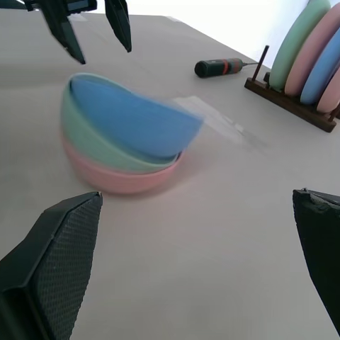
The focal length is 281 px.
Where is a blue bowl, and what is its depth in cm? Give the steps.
Location: (133, 120)
Edges: (73, 96), (189, 143)
Size in the image = √((189 − 73)² + (143 − 96)²) = 125 px
Real size ≈ 11.9 cm
Depth = focal length × real size ÷ size in the image = 281 × 11.9 ÷ 125 = 26.8 cm
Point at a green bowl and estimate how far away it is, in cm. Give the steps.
Location: (91, 138)
Edges: (61, 108), (156, 172)
Size in the image = √((156 − 61)² + (172 − 108)²) = 115 px
Real size ≈ 10.9 cm
Depth = focal length × real size ÷ size in the image = 281 × 10.9 ÷ 115 = 26.6 cm
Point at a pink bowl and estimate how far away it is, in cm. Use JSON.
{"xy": [120, 181], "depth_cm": 27.9}
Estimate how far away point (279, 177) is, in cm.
40.9
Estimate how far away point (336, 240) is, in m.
0.07
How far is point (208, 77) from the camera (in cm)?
65.0
